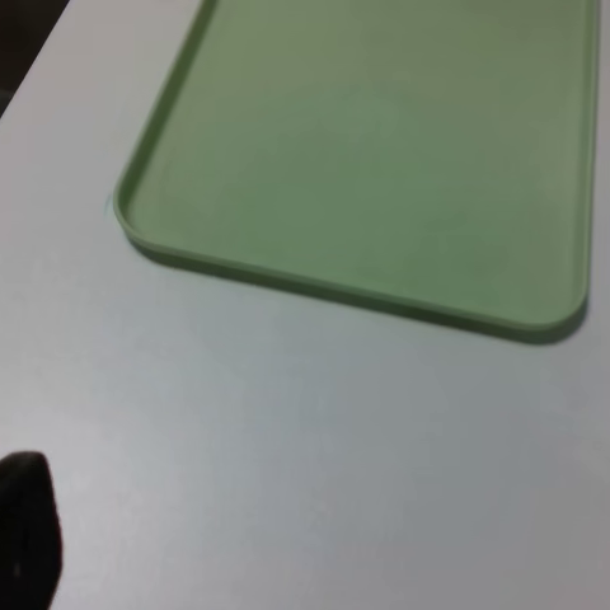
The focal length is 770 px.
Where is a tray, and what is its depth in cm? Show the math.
Pixel: (375, 153)
Edge pixels: (134, 152), (591, 170)
Span in the image = √((591 − 134)² + (170 − 152)²) = 457 px
Actual span ≈ 26.3 cm
Distance from the camera = focal length × actual span ÷ span in the image = 770 × 26.3 ÷ 457 = 44.3 cm
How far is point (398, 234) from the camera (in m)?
0.427
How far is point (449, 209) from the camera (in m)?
0.438
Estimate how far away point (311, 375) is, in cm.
38.3
